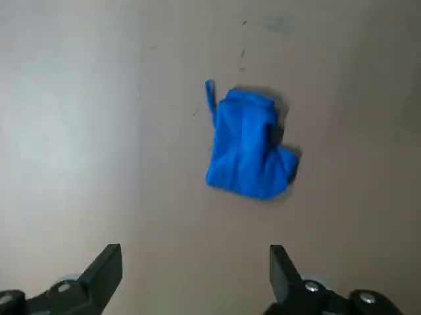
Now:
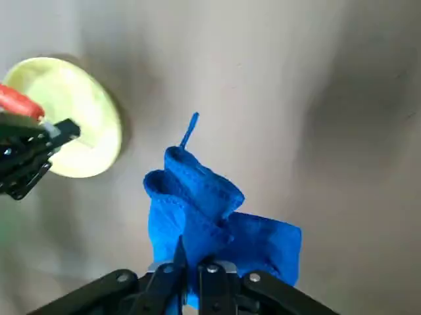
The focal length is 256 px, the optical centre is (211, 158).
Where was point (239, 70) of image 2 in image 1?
[73, 102]
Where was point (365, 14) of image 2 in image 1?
[164, 58]
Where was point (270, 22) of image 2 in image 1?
[91, 63]
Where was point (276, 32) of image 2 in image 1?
[98, 71]
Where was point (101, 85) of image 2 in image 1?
out of view
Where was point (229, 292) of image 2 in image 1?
on the gripper
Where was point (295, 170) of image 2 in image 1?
[139, 190]
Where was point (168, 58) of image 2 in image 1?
[9, 91]
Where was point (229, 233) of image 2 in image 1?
moved
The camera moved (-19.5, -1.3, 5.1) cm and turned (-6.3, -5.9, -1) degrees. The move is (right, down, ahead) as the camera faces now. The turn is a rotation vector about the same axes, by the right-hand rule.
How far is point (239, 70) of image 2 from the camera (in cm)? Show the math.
Same point in image 1: (73, 102)
Lens distortion: small
Without the rotation = (73, 102) rotated by (6.3, 5.9, 1) degrees = (103, 73)
Disparity in x = 103 - 239 = -136 px
Pixels from centre = 103 - 211 = -108 px
Depth = (focal length · move right - pixels from centre · move ahead) / disparity = (256 · (-19.5) - (-108) · 5.1) / (-136) = (-4992 - (-550.8)) / (-136) = -4441.2 / (-136) = 32.7 cm
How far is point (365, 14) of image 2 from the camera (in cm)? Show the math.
Same point in image 1: (164, 58)
Lens distortion: small
Without the rotation = (164, 58) rotated by (6.3, 5.9, 1) degrees = (191, 25)
Disparity in x = 191 - 365 = -174 px
Pixels from centre = 191 - 211 = -20 px
Depth = (focal length · move right - pixels from centre · move ahead) / disparity = (256 · (-19.5) - (-20) · 5.1) / (-174) = (-4992 - (-102)) / (-174) = -4890 / (-174) = 28.1 cm
